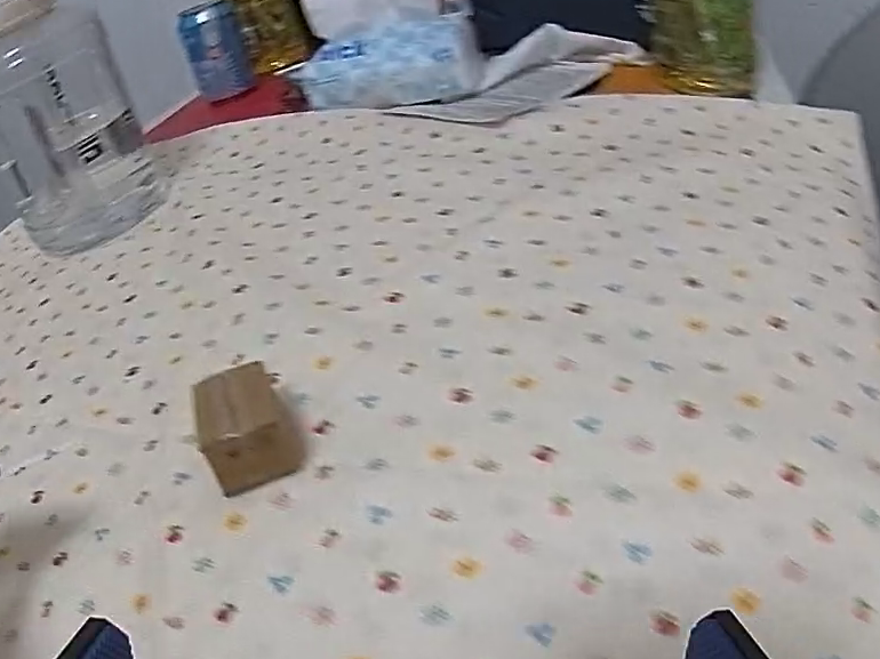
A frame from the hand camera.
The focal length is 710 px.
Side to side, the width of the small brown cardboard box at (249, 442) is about 3.6 centimetres.
